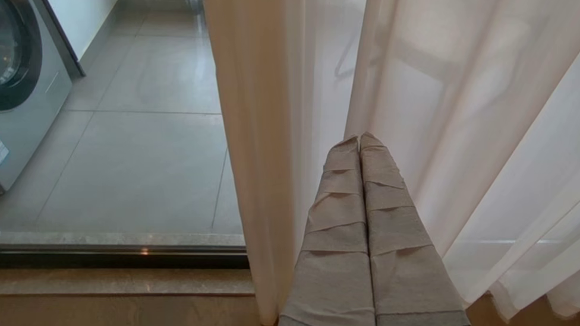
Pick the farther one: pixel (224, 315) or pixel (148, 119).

I think pixel (148, 119).

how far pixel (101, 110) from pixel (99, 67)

Roughly 1 foot in a straight line.

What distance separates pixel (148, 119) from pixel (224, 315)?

Around 3 feet.

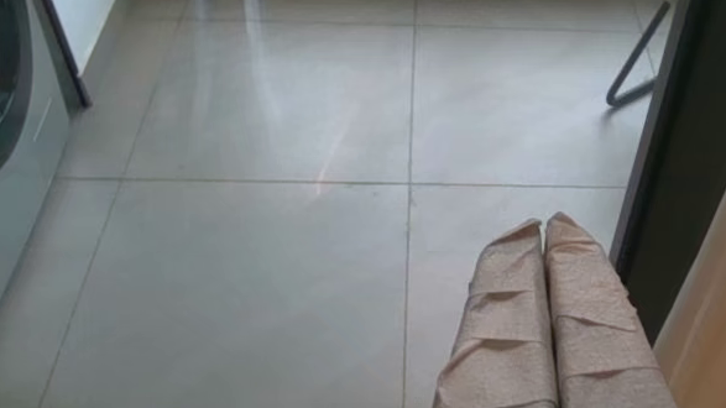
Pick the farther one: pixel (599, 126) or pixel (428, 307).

I think pixel (599, 126).

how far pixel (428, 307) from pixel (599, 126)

Roughly 2 feet in a straight line.

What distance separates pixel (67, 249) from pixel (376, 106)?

Around 2 feet.

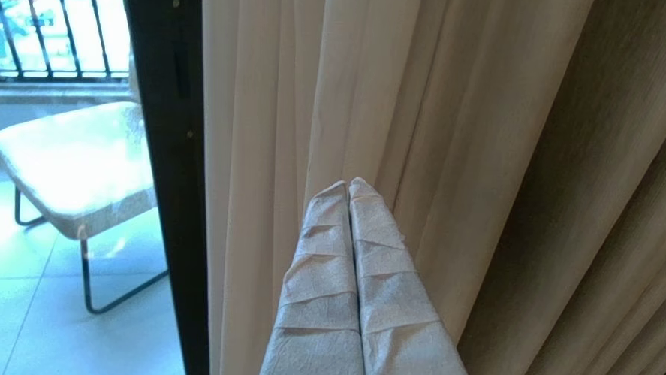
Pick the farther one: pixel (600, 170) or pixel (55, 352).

I think pixel (55, 352).

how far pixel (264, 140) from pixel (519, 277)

Roughly 1 foot in a straight line.

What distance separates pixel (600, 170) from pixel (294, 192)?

Around 1 foot.

